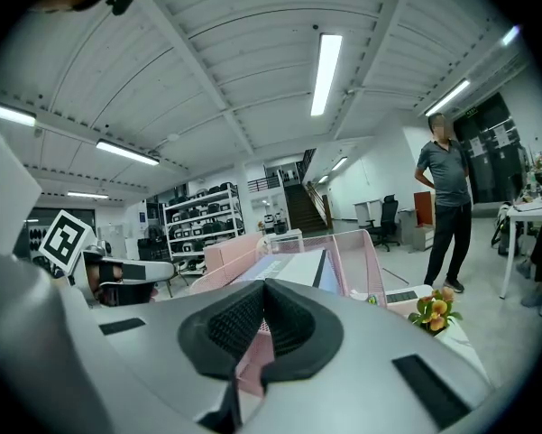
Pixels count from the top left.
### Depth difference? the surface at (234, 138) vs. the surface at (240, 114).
65 centimetres

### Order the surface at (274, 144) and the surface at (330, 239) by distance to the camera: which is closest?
the surface at (330, 239)

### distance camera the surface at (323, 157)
412 centimetres

